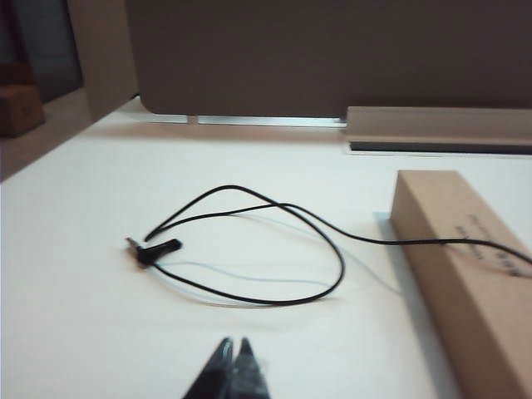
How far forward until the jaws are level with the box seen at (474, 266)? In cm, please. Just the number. 15.6
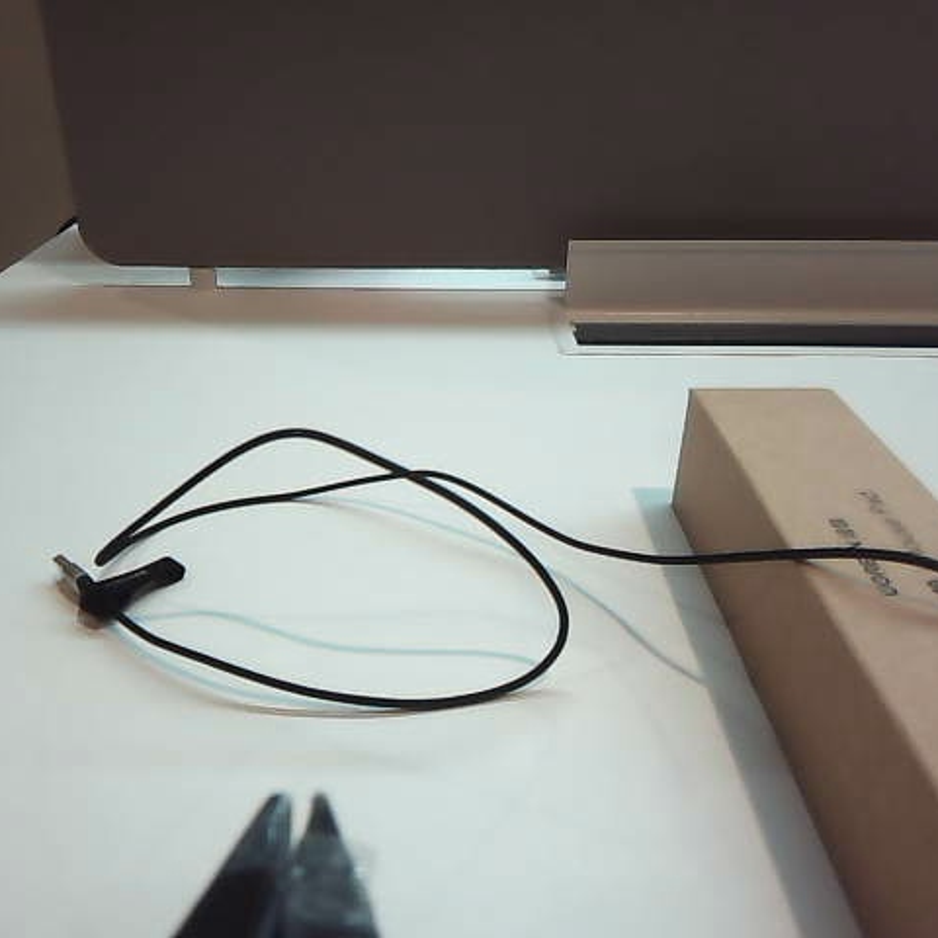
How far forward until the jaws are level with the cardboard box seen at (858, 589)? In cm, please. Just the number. 16.7
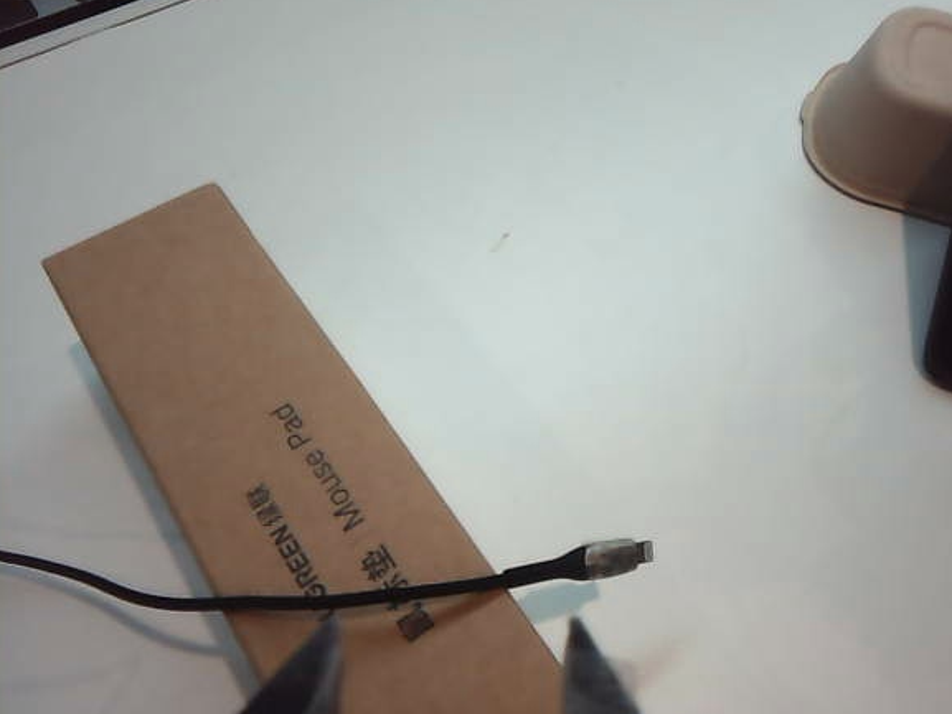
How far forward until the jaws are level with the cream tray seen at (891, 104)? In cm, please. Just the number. 30.9
